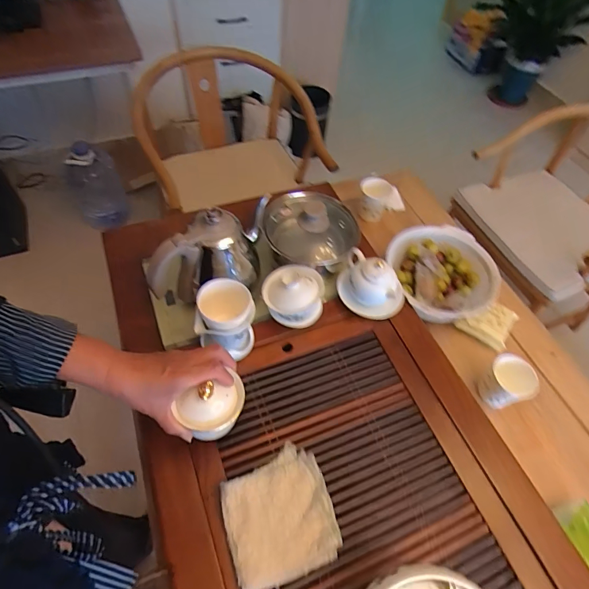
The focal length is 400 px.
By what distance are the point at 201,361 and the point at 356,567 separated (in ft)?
1.024

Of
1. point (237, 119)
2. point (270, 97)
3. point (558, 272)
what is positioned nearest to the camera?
point (558, 272)

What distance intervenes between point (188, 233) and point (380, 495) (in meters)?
0.452

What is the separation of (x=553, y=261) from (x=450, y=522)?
102.8 centimetres

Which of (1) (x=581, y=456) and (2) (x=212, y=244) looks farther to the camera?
(1) (x=581, y=456)

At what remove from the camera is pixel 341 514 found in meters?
0.514

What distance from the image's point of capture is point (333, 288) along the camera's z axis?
2.309 ft

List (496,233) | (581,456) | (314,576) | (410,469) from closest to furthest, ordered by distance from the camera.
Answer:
(314,576) → (410,469) → (581,456) → (496,233)

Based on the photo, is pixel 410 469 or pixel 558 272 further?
pixel 558 272

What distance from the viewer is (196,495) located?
0.499m

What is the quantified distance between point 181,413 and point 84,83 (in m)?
1.646

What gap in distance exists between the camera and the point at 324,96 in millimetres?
2037

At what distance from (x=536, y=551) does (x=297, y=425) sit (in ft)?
1.137

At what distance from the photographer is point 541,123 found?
4.247 feet

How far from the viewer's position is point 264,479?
1.678 feet

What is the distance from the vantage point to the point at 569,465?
26.13 inches

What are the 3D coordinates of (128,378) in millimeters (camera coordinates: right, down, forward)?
(-182, 92, 435)

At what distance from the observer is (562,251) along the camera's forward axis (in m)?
1.235

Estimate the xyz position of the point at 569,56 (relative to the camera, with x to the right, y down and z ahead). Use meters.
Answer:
(1.505, -1.301, 2.164)

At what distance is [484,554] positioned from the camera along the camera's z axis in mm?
498

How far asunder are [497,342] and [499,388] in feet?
0.347

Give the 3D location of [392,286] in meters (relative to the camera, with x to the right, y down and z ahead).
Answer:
(0.160, -0.014, 0.645)
